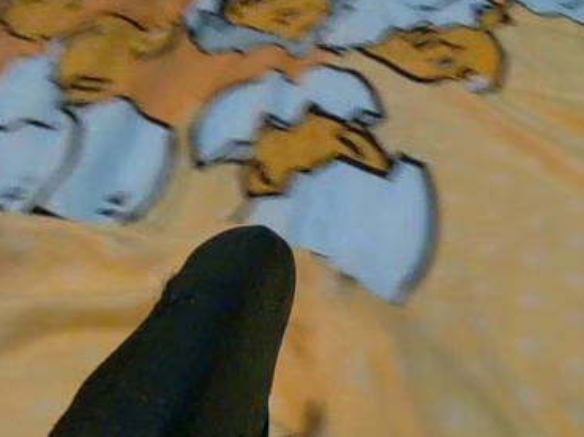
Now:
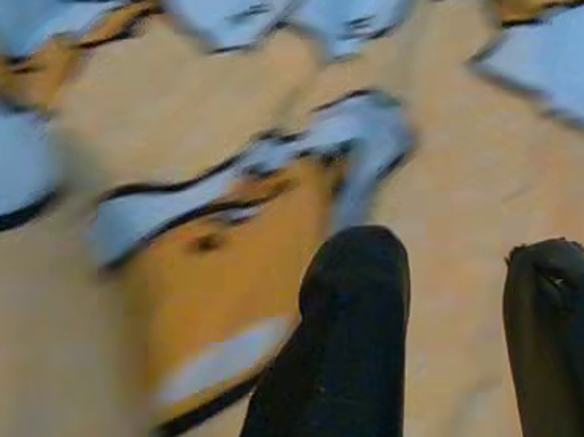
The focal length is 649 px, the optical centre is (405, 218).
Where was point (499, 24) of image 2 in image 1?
[249, 196]
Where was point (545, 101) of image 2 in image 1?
hidden
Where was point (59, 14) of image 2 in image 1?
out of view
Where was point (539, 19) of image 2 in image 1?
[288, 183]
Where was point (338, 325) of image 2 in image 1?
on the gripper
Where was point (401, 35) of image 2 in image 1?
[155, 213]
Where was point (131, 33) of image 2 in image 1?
out of view
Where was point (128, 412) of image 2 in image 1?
out of view
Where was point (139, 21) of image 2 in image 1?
out of view
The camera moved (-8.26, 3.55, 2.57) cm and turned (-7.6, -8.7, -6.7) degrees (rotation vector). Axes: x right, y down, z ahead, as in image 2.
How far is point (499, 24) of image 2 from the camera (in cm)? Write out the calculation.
Same point in image 1: (249, 196)
Lens distortion: small
With the camera's turn undone = (249, 196) rotated by (7.6, 8.7, 6.7) degrees = (357, 98)
Disparity in x = 357 - 499 = -142 px
Pixels from centre = 357 - 405 = -48 px
Depth = (focal length * move right - pixels from centre * move ahead) / disparity = (649 * (-8.26) - (-48) * 2.57) / (-142) = (-5360.74 - (-123.36)) / (-142) = -5237.38 / (-142) = 36.9 cm
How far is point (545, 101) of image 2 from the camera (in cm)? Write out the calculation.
Same point in image 1: hidden, so can't triangulate
Estimated depth: about 32.3 cm
